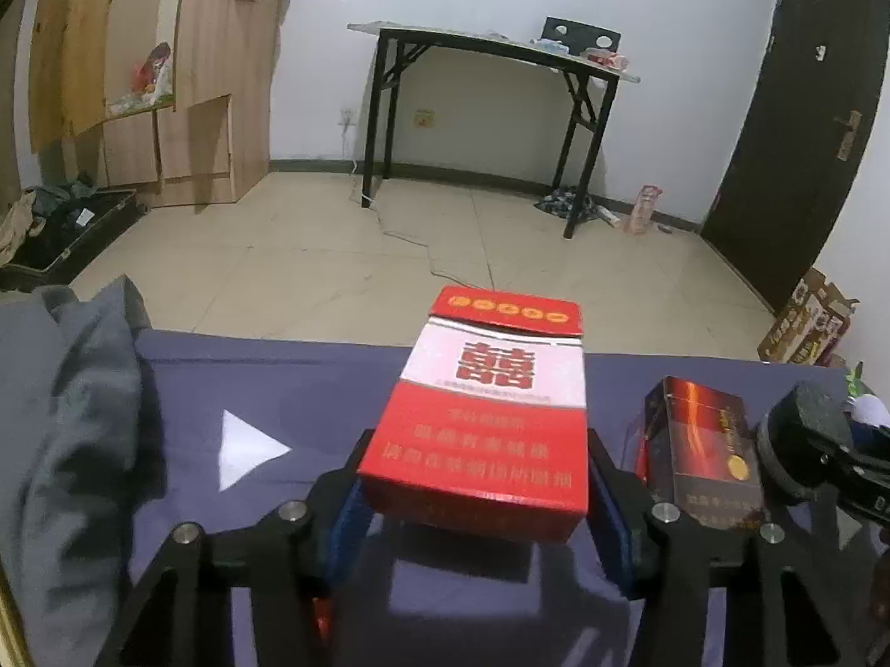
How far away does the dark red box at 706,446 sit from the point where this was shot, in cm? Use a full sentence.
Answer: The dark red box at 706,446 appears at a camera distance of 13.6 centimetres.
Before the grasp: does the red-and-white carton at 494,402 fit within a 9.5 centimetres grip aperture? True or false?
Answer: true
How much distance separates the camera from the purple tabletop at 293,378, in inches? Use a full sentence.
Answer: The purple tabletop at 293,378 appears at a camera distance of 7.7 inches.
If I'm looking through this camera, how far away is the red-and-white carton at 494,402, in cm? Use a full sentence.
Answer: The z-distance from the camera to the red-and-white carton at 494,402 is 10.6 centimetres.
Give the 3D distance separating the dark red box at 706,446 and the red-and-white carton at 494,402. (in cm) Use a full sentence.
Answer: distance from the dark red box at 706,446 to the red-and-white carton at 494,402 is roughly 10.1 centimetres
